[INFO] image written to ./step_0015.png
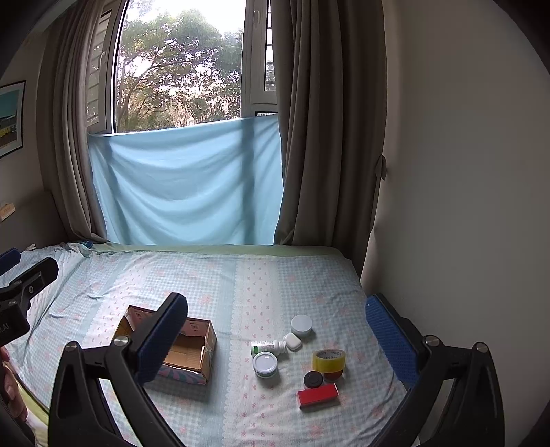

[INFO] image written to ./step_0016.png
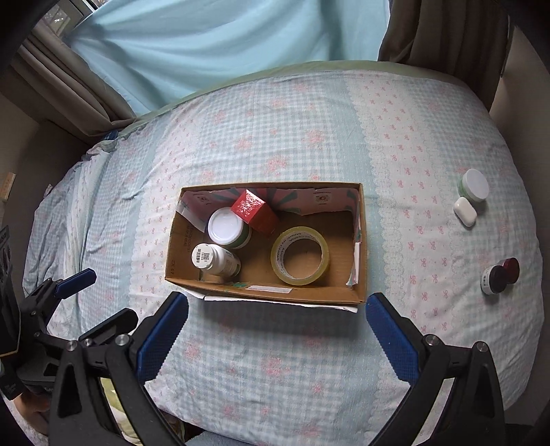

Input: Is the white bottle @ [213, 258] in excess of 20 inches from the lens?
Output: no
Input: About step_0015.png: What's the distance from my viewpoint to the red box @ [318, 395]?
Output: 16.4 inches
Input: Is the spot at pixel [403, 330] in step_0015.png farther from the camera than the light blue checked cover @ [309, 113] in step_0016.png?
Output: no
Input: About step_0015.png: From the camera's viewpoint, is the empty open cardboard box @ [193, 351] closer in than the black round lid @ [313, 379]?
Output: no
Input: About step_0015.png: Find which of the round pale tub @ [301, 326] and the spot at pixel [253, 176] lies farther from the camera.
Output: the spot at pixel [253, 176]
